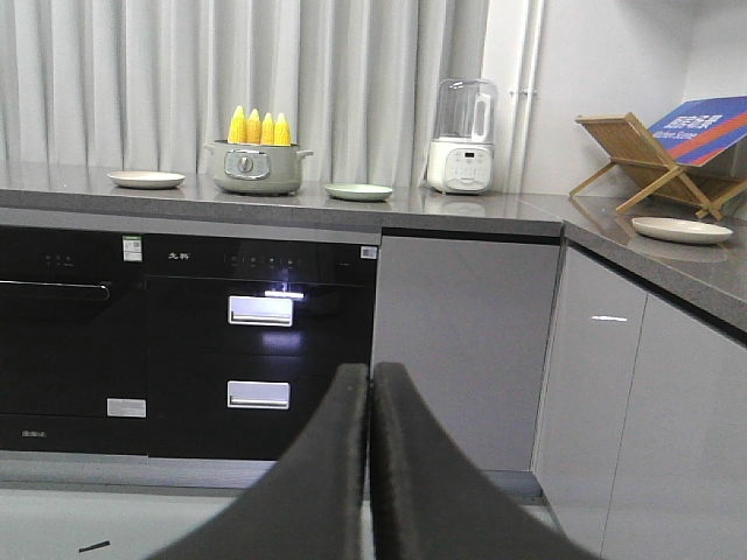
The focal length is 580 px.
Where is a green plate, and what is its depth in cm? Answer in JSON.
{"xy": [358, 193], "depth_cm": 156.9}
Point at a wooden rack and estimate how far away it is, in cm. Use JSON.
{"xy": [636, 158], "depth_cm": 176.5}
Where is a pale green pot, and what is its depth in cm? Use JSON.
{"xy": [258, 167], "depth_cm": 151.3}
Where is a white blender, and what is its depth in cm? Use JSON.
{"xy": [463, 140], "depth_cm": 185.9}
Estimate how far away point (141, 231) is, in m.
1.450
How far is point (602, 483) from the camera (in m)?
1.220
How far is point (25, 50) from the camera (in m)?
1.930
